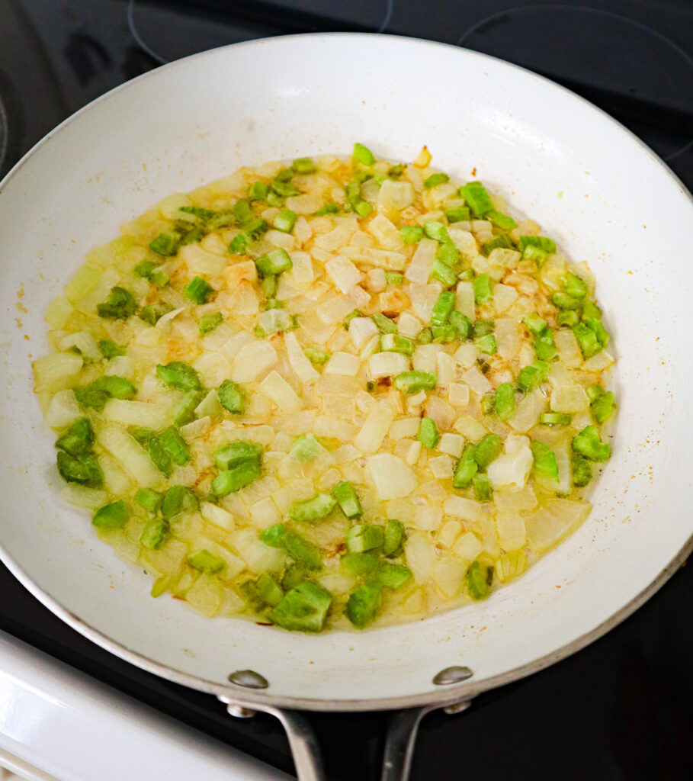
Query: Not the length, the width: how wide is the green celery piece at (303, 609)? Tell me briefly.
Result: Around 16 millimeters, I'd say.
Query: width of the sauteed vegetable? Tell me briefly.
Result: Just about 214 millimeters.
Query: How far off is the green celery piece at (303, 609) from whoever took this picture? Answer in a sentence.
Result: It's about 363 millimeters away.
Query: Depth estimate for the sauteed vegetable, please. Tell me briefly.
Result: 409 millimeters or so.
